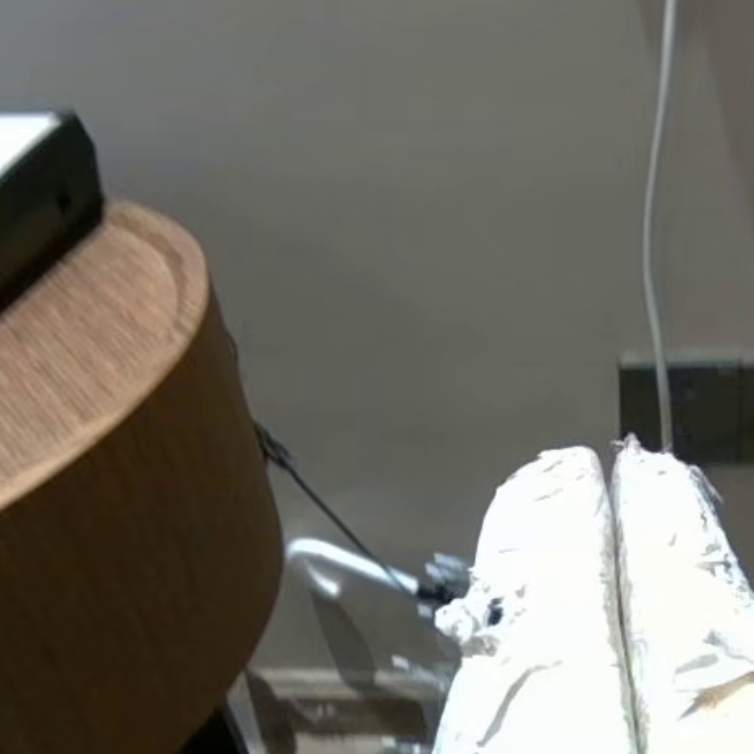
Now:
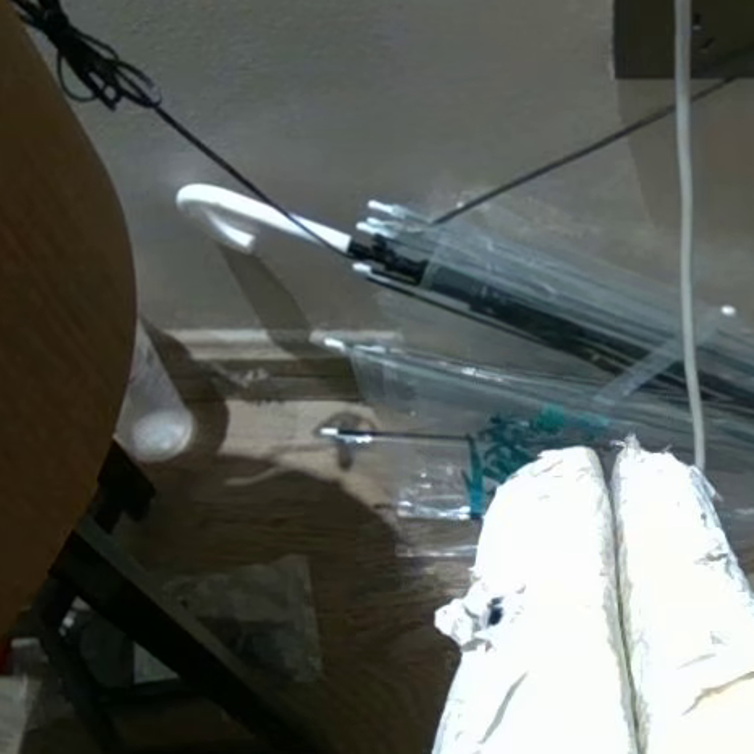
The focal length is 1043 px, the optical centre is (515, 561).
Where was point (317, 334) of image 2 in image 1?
[381, 674]
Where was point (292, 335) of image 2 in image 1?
[359, 676]
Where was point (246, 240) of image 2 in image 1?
[335, 589]
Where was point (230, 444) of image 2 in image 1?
out of view
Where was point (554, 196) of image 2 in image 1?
hidden
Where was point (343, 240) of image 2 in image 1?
[414, 584]
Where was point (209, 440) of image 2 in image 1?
out of view
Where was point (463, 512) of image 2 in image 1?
out of view
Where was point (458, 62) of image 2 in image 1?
[510, 453]
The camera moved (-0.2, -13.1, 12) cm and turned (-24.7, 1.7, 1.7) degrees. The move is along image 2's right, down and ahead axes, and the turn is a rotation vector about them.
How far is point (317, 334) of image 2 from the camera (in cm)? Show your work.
In image 1: (381, 674)
Lens distortion: small
With the camera's turn undone = (381, 674) rotated by (24.7, -1.7, -1.7) degrees = (338, 216)
Shift in y = 216 - 334 = -118 px
Pixels from centre = 216 - 561 = -345 px
Depth = (focal length * move down - pixels from centre * move ahead) / shift = (1043 * (-13.1) - (-345) * 12) / (-118) = (-13663.3 - (-4140)) / (-118) = -9523.3 / (-118) = 80.7 cm
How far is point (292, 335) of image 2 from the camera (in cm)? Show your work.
In image 1: (359, 676)
Lens distortion: small
With the camera's turn undone = (359, 676) rotated by (24.7, -1.7, -1.7) degrees = (315, 219)
Shift in y = 219 - 335 = -116 px
Pixels from centre = 219 - 561 = -342 px
Depth = (focal length * move down - pixels from centre * move ahead) / shift = (1043 * (-13.1) - (-342) * 12) / (-116) = (-13663.3 - (-4104)) / (-116) = -9559.3 / (-116) = 82.4 cm
